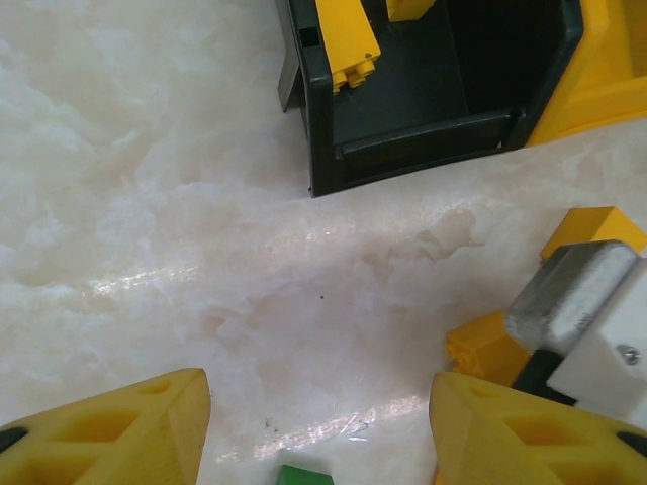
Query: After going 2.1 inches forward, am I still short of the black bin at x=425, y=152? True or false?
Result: True
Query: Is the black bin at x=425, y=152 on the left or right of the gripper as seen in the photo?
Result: right
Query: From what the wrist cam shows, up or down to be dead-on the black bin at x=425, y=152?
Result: up
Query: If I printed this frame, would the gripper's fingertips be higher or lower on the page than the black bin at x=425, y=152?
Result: Lower
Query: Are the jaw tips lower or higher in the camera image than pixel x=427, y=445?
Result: Higher
